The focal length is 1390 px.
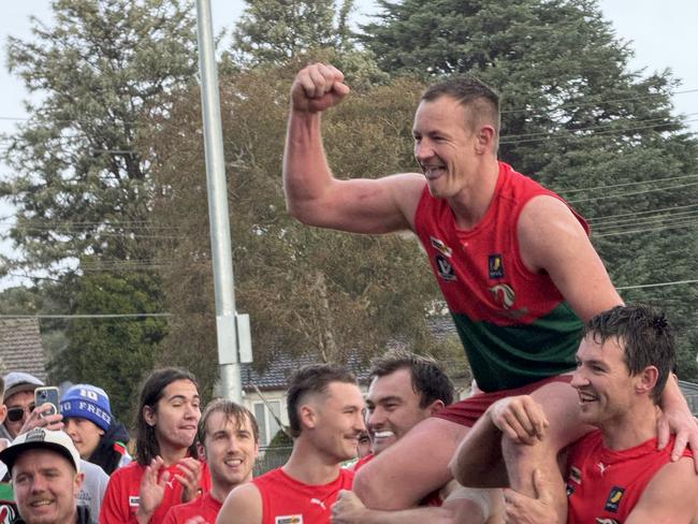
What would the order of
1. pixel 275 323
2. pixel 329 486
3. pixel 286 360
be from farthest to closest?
pixel 286 360 > pixel 275 323 > pixel 329 486

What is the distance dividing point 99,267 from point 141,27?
29.4 ft

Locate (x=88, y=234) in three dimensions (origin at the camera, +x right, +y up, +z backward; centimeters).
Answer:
(-912, 96, -4875)

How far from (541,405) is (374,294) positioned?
31.4 meters

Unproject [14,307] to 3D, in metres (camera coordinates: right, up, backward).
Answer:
(-12.12, -1.65, -50.44)

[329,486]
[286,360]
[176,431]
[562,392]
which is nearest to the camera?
[562,392]

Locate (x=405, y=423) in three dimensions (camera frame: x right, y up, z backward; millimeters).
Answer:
(243, -698, -6008)

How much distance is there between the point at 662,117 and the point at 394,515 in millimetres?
43942

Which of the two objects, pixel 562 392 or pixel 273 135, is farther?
pixel 273 135

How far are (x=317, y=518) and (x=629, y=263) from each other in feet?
127

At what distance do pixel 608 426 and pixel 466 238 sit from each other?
850 millimetres

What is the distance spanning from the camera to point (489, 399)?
520 centimetres

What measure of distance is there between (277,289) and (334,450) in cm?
2960

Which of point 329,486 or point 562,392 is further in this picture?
point 329,486

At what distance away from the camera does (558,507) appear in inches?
181

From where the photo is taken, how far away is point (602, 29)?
4912 cm

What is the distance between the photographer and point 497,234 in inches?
194

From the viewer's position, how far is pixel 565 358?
5.05m

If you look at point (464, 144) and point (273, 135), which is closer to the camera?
point (464, 144)

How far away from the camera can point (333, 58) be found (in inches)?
1692

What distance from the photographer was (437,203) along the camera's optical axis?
5223 millimetres

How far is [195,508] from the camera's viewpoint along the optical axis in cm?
693

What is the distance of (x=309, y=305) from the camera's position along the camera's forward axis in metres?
35.7
